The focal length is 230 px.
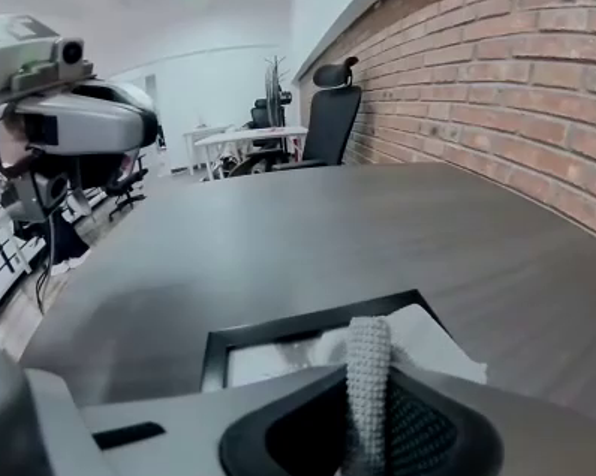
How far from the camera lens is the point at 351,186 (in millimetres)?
419

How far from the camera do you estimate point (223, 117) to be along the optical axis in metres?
3.970

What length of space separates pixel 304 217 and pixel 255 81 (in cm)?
443.0

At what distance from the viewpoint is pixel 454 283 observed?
0.552ft

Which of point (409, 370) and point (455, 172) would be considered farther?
point (455, 172)

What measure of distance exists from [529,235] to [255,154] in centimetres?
158.4

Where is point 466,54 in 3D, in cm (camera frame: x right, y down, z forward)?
(40.8, -51.8, 40.4)

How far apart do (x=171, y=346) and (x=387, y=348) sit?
0.161m

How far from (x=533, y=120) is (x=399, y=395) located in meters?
0.564

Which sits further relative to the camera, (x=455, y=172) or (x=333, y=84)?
(x=333, y=84)

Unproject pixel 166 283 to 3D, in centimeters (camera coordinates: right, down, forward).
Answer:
(-13.7, 4.5, 23.1)

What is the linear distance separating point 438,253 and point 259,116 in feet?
13.272

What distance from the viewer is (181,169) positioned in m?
4.333

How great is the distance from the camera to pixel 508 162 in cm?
35.6

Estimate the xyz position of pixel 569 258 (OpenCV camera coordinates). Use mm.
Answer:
(336, 21, 153)

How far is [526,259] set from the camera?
17.1 centimetres

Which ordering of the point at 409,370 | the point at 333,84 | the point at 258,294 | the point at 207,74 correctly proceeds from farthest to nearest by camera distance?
the point at 207,74 > the point at 333,84 > the point at 258,294 > the point at 409,370

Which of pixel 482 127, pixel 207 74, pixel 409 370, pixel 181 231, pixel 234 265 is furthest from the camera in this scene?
pixel 207 74

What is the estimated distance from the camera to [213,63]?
3541mm

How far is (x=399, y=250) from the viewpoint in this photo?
0.223 metres

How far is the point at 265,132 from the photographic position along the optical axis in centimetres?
183.3

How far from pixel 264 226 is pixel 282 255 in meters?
0.077
